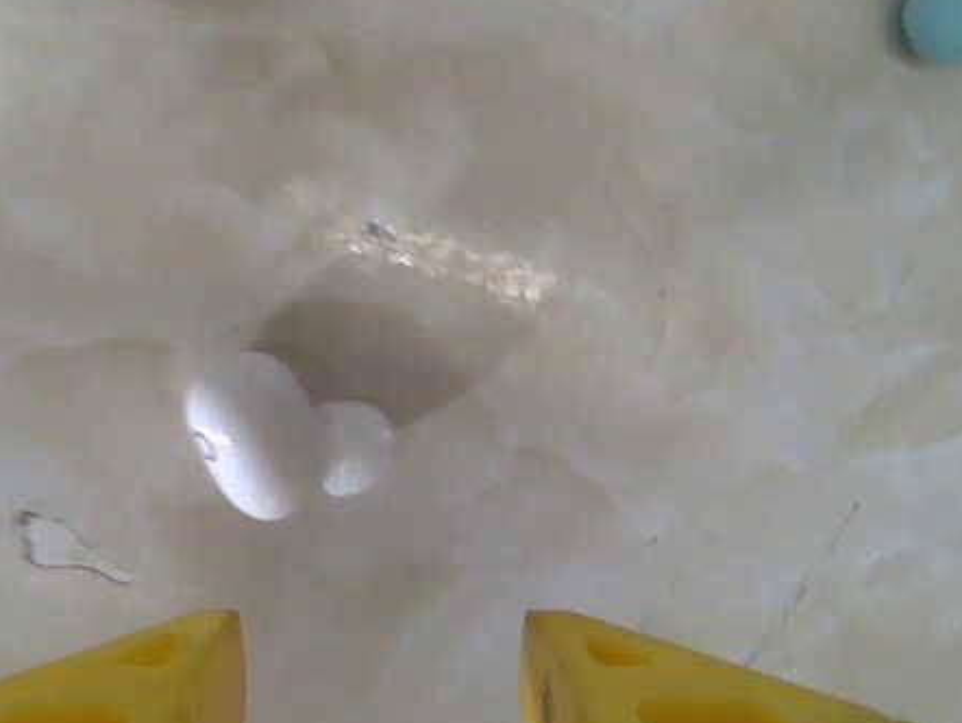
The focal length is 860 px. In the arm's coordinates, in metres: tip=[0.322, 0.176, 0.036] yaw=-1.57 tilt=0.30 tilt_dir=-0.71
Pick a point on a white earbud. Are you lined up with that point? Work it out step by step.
White earbud: at (275, 449)
Going straight down, the gripper lands at: (340, 531)
Gap right in the picture ≈ -0.010 m
Gap up in the picture ≈ 0.017 m
Picture right, in the arm's axes = (cos(yaw), sin(yaw)) = (cos(-1.57), sin(-1.57)) = (0.001, -1.000)
Picture up, in the arm's axes = (-sin(yaw), cos(yaw)) = (1.000, 0.001)
Move = gap right × picture right + gap up × picture up = -0.010 × (0.001, -1.000) + 0.017 × (1.000, 0.001) = (0.017, 0.010) m
Goal = tip + move = (0.322, 0.176) + (0.017, 0.010) = (0.339, 0.186) m
Length of the move = √(0.017² + 0.010²) = 0.01972 m
Lined up (within 0.02 m)? 0.01972 < 0.02, so yes
